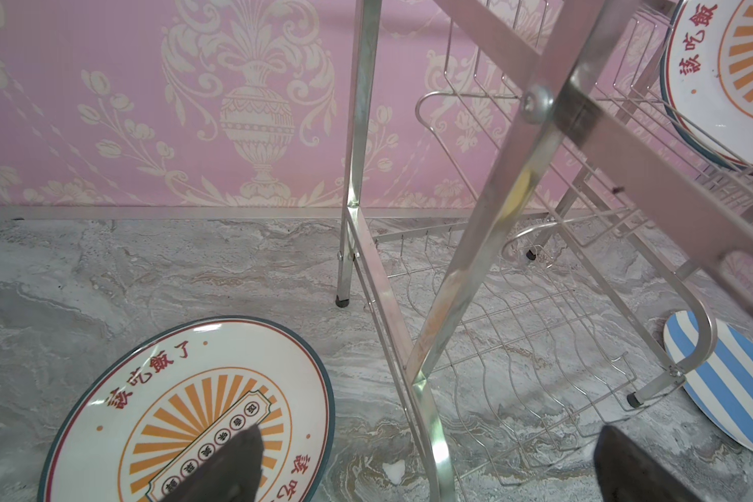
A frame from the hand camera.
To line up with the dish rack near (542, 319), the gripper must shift right.
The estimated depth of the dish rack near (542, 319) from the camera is 48.0 cm.
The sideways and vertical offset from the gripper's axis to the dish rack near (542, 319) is 16.0 cm right and 21.1 cm down.
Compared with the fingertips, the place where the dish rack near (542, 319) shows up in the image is higher.
